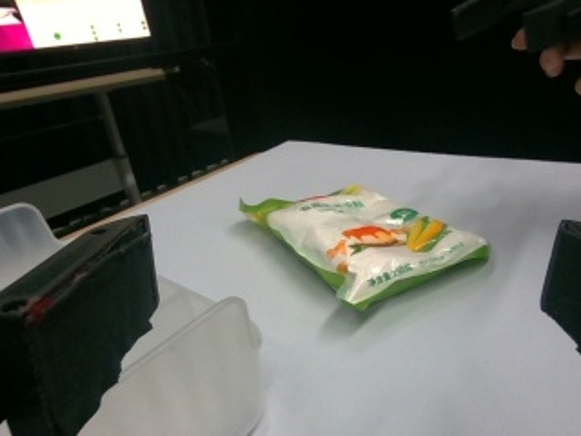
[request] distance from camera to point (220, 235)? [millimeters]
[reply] Estimated at 420 millimeters.
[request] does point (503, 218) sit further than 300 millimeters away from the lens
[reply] Yes.
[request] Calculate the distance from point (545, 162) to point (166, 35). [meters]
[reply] They're about 1.851 meters apart.
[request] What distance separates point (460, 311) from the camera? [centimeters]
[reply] Somewhere near 26.2 centimeters.
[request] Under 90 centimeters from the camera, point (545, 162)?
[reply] Yes.
